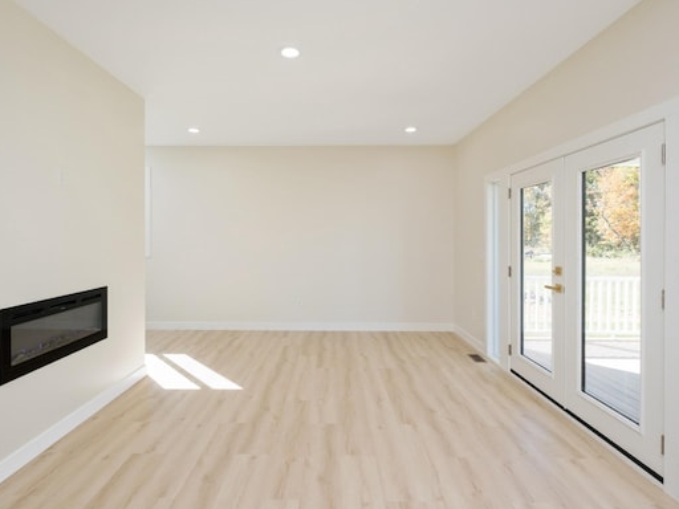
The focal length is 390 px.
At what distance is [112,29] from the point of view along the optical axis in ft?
8.21

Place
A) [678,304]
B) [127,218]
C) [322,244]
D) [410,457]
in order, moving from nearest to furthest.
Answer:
[678,304]
[410,457]
[127,218]
[322,244]

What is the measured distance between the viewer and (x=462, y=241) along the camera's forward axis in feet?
18.1

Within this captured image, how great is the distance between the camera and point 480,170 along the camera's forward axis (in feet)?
15.8

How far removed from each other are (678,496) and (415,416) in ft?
4.87

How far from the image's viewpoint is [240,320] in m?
5.84

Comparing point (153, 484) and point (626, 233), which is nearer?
point (153, 484)

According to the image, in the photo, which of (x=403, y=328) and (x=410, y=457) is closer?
(x=410, y=457)

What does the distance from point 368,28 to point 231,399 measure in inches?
119

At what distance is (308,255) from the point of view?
19.2 feet

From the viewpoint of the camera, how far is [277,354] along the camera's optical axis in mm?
4644

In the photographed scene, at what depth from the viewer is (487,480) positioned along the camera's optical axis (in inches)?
88.9

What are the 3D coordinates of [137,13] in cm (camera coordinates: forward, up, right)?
(232, 147, -123)

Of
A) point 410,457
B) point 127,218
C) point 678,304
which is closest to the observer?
point 678,304

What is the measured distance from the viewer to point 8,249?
2.18 meters

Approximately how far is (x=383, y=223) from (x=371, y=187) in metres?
0.56

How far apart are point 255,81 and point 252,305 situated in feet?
11.2

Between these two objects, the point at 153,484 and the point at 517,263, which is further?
the point at 517,263

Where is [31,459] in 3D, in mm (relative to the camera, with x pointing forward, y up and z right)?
(2329, -1244, -1877)

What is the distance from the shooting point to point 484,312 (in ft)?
15.5

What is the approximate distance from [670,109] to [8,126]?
3602mm

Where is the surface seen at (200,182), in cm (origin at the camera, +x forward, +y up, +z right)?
(577, 108, -208)

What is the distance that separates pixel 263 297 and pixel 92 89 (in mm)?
3571
